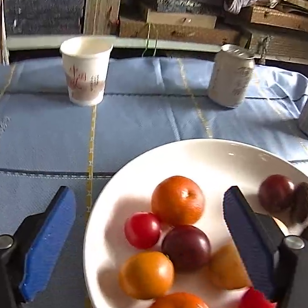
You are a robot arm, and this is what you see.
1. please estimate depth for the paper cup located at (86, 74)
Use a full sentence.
From the lens, the paper cup located at (86, 74) is about 33.5 cm away.
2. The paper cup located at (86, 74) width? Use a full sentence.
The true width of the paper cup located at (86, 74) is 6.0 cm.
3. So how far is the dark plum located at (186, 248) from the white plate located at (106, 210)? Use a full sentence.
The straight-line distance between the dark plum located at (186, 248) and the white plate located at (106, 210) is 7.1 cm.
